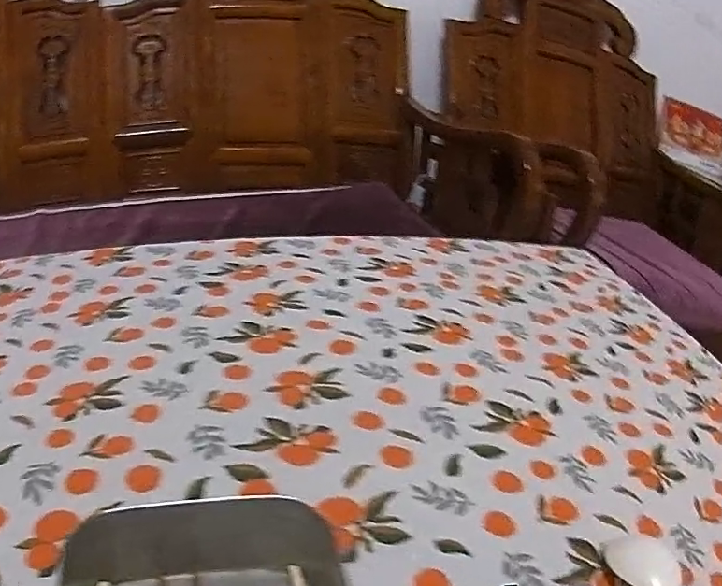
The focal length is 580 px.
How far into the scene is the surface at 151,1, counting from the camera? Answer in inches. 45.1 inches
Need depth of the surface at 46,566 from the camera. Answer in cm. 24.7 centimetres
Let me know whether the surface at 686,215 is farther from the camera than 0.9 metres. Yes
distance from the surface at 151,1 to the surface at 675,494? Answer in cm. 132.5 centimetres
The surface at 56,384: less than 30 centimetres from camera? No
